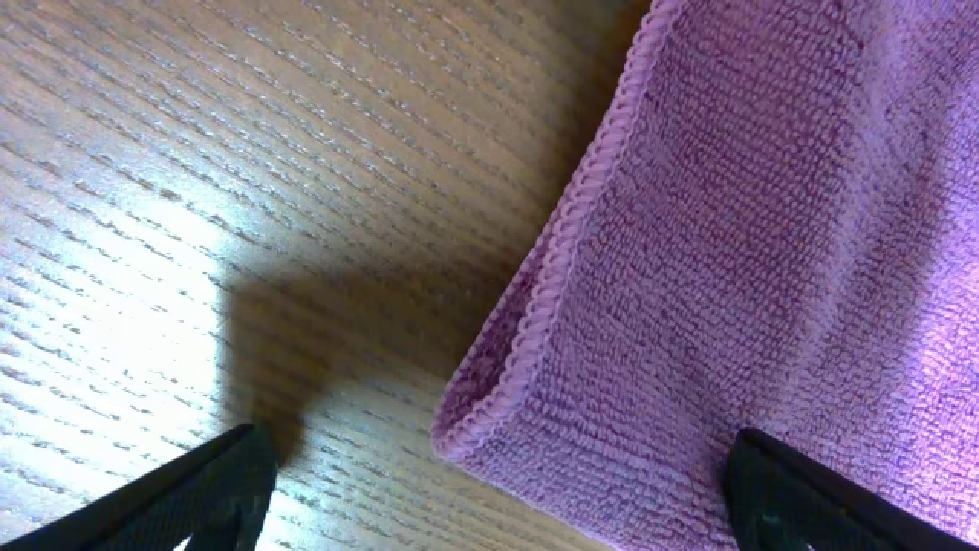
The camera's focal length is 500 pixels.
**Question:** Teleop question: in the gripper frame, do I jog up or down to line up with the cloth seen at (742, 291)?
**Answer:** up

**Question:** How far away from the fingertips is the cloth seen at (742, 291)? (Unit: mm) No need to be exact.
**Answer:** 59 millimetres

